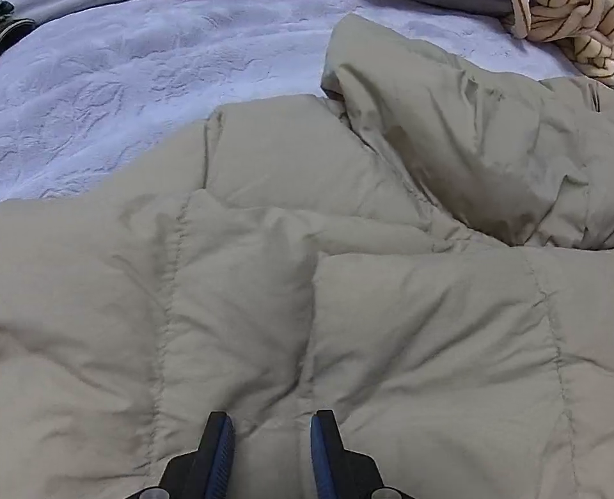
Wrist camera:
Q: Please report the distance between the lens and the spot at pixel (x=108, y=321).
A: I'd estimate 11.9 cm.
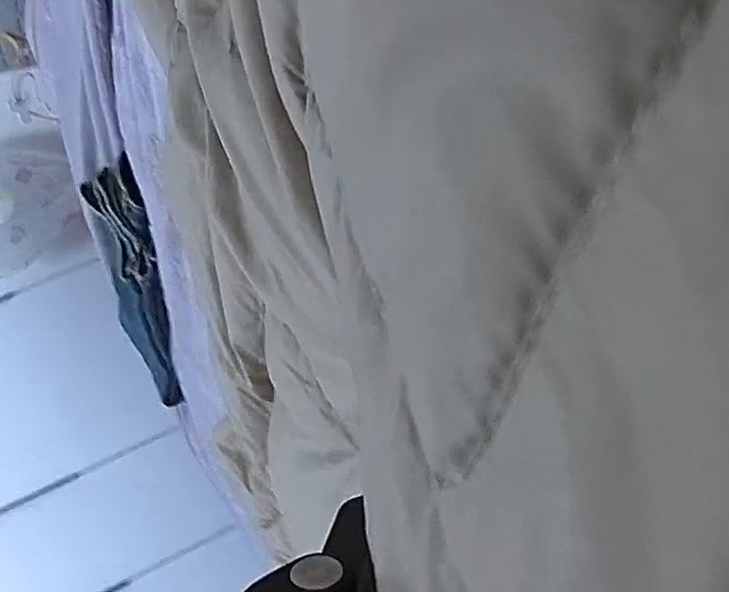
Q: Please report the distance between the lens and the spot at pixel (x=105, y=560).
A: I'd estimate 190.5 cm.
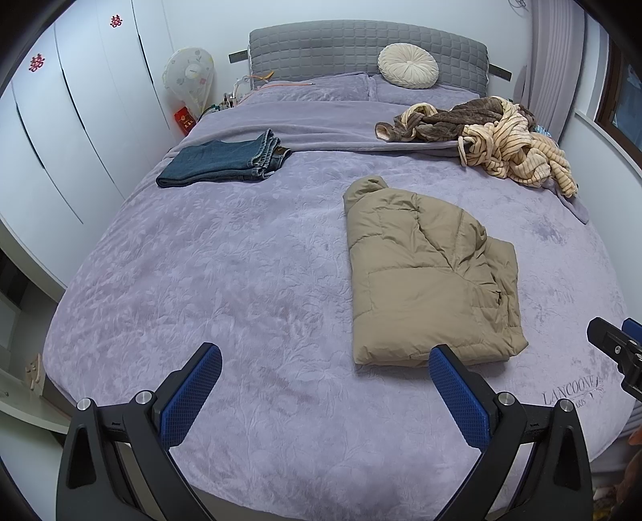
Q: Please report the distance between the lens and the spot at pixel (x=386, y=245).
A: I'd estimate 37.7 cm.
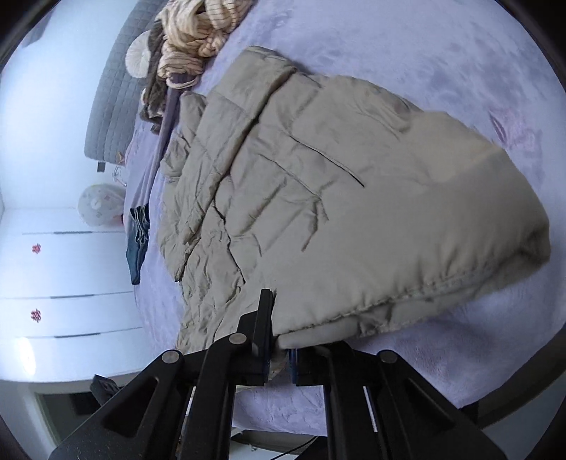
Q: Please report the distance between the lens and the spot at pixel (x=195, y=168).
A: I'd estimate 37.2 cm.
